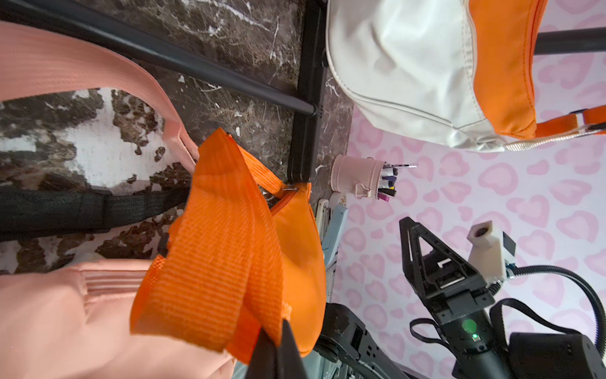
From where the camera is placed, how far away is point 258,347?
6.9 cm

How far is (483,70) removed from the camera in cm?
31.2

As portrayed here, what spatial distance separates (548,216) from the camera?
24.63 inches

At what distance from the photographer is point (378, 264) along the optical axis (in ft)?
2.585

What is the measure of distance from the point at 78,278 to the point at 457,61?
13.83 inches

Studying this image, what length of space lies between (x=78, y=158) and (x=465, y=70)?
1.150 ft

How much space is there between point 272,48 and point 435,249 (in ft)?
1.088

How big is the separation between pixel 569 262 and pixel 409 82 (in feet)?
2.059

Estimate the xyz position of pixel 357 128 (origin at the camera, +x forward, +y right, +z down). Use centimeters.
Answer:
(77.9, 15.6, -17.0)

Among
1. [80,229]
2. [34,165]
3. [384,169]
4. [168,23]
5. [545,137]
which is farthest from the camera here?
[384,169]

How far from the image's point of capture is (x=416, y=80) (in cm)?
27.2

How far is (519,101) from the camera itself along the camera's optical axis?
0.328 metres

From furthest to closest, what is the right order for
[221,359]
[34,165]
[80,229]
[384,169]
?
1. [384,169]
2. [80,229]
3. [34,165]
4. [221,359]

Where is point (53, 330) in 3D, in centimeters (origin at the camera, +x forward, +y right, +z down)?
(12.1, -13.3, 7.1)

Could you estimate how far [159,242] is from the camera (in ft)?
0.782

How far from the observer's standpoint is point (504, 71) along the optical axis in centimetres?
31.1

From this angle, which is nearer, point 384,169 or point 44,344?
point 44,344

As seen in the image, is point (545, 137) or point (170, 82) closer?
point (170, 82)

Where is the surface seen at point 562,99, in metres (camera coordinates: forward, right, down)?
(0.596, 0.537, -0.177)

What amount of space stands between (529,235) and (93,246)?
0.819m

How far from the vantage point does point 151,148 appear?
216 mm

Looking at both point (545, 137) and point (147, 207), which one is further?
point (545, 137)

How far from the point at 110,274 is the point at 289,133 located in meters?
0.327
